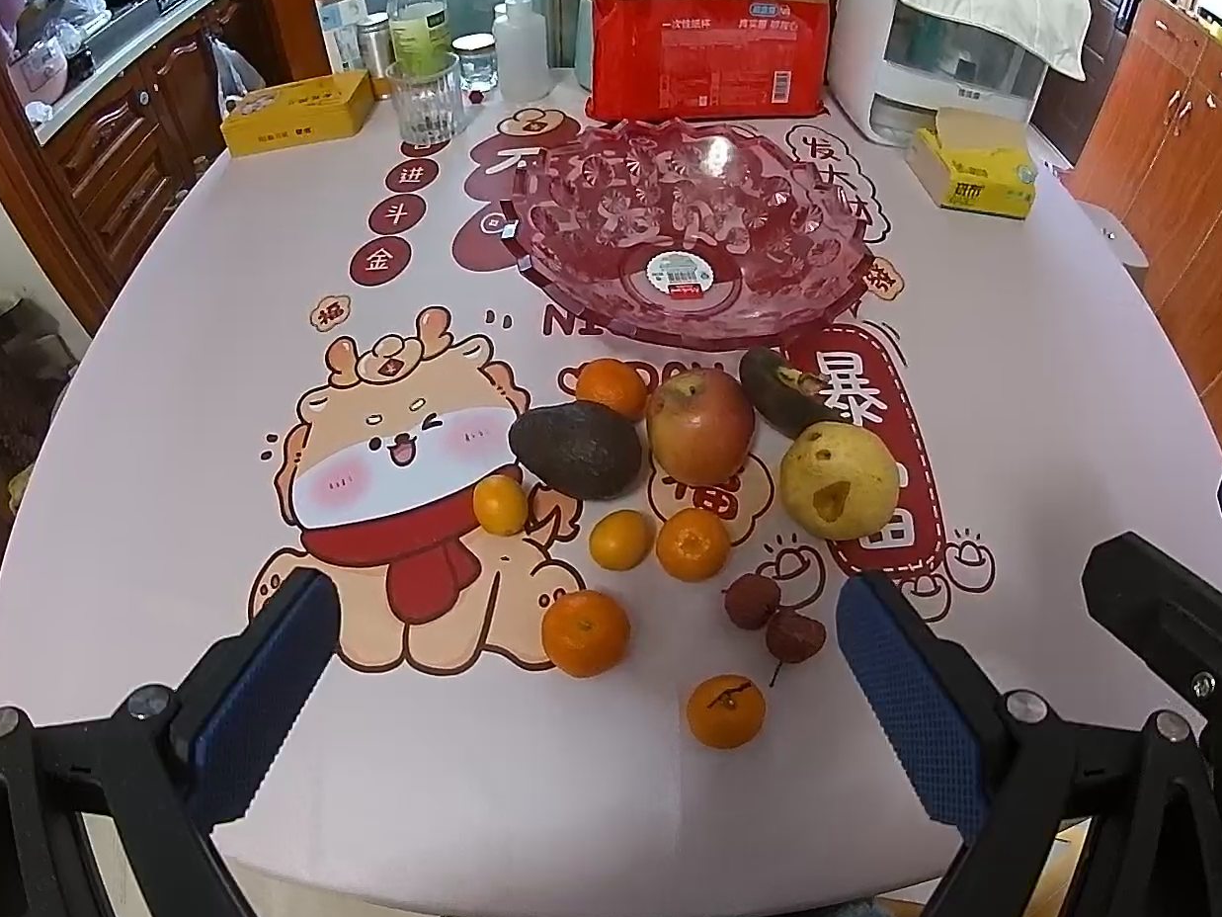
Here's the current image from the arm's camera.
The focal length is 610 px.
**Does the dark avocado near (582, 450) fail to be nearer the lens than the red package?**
no

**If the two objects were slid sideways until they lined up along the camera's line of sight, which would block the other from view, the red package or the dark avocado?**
the dark avocado

